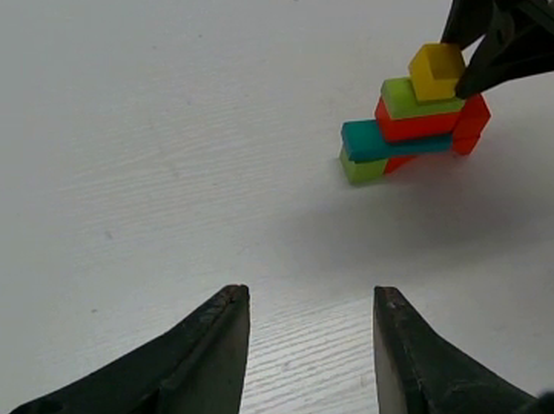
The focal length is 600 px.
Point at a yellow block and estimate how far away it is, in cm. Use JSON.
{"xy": [439, 65], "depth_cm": 36.1}
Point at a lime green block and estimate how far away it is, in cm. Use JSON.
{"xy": [398, 95], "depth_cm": 38.4}
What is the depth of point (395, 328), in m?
0.11
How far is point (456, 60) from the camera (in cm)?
36.5
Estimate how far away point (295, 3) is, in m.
0.51
